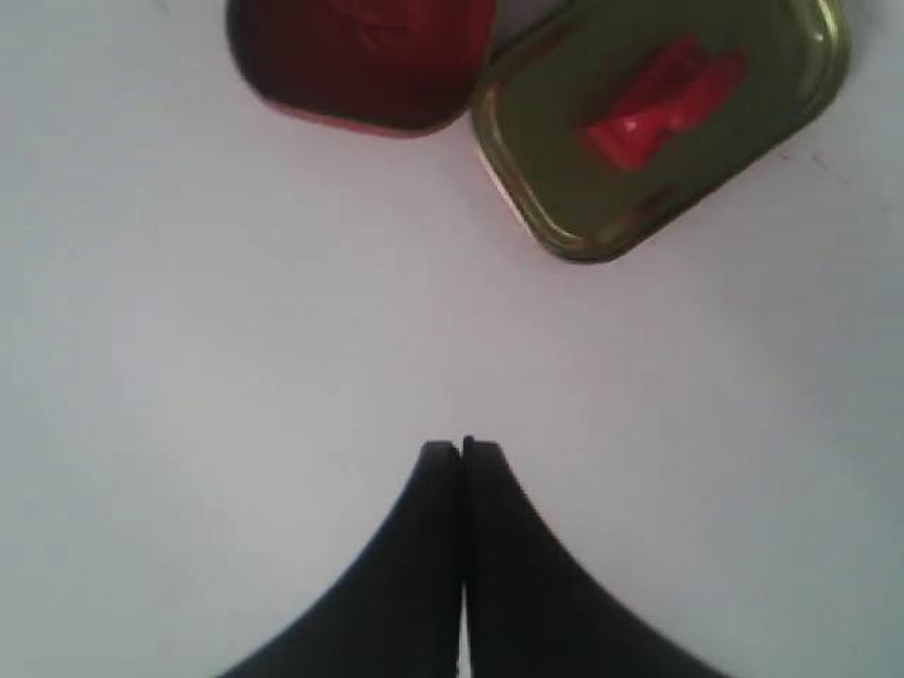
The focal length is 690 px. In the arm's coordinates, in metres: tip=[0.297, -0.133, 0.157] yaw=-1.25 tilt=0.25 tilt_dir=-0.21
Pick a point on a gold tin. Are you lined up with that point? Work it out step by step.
Gold tin: at (588, 211)
Going straight down, the gripper lands at: (406, 337)
Offset right in the picture ≈ 0.066 m
Offset up in the picture ≈ 0.047 m
Picture right, in the arm's axes = (cos(yaw), sin(yaw)) = (cos(-1.25), sin(-1.25)) = (0.315, -0.949)
Picture up, in the arm's axes = (-sin(yaw), cos(yaw)) = (0.949, 0.315)
Move = offset right * picture right + offset up * picture up = 0.066 * (0.315, -0.949) + 0.047 * (0.949, 0.315) = (0.065, -0.048) m
Goal = tip + move = (0.297, -0.133) + (0.065, -0.048) = (0.362, -0.181) m
Distance to move = sqrt(0.065^2 + (-0.048)^2) = 0.081 m
Lined up (within 0.02 m)? 0.081 >= 0.02, so no
